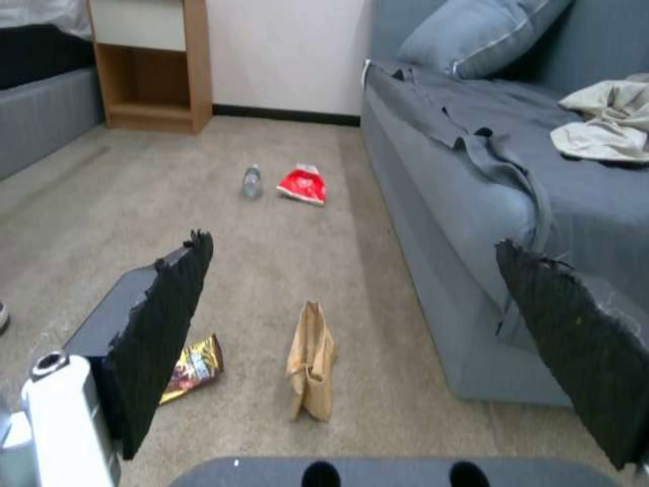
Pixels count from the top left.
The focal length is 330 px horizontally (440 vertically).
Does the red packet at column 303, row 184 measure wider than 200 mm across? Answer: No.
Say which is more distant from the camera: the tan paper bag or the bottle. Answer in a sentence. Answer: The bottle is deeper.
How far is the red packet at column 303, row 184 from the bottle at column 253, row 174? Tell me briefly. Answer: Close to 165 mm.
